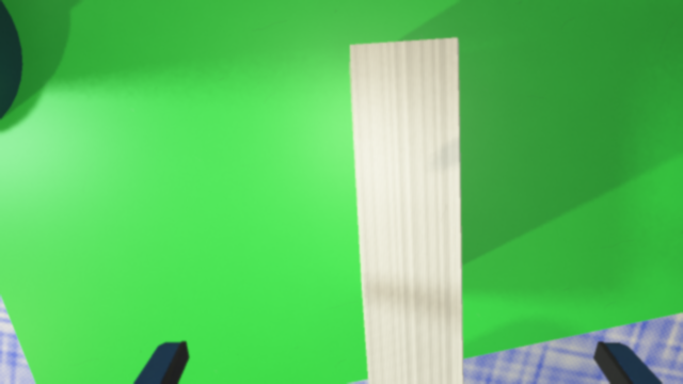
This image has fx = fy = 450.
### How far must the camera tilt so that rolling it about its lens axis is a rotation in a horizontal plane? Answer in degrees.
10°.

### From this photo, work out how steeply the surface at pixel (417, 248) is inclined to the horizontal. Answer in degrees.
0°.

